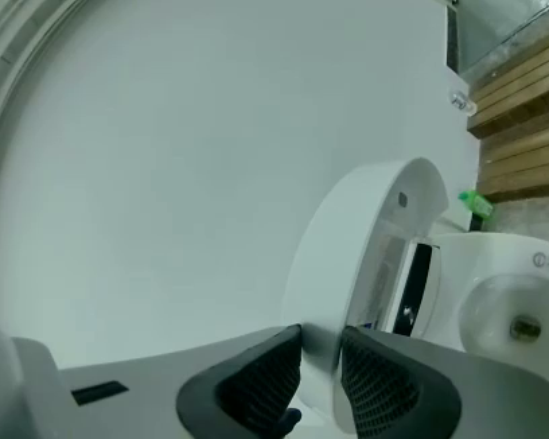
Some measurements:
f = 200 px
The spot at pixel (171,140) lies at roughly 0.684 metres from the camera.
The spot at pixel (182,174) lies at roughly 0.671 metres from the camera.
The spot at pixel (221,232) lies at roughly 0.652 metres from the camera.
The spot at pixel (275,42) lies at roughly 0.722 metres from the camera.
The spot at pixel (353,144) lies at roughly 0.673 metres from the camera.
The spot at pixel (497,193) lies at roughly 0.531 metres from the camera.
